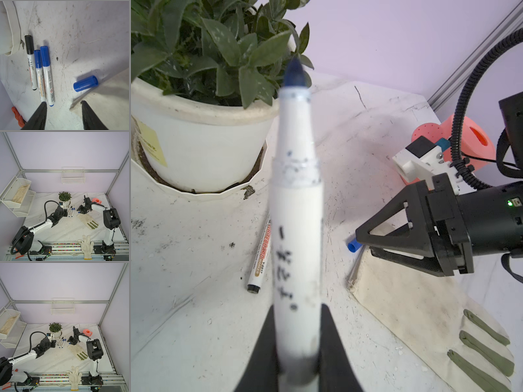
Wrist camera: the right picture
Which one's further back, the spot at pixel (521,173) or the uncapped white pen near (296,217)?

The spot at pixel (521,173) is farther.

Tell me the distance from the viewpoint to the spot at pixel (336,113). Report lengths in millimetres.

Somewhere near 453 mm.

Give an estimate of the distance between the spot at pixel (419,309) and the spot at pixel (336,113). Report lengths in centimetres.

Roughly 34.6 cm.

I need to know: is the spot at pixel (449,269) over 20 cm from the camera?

yes

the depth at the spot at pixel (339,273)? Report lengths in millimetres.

Maybe 291 mm.

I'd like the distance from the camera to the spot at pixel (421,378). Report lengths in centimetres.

About 28.0 cm.

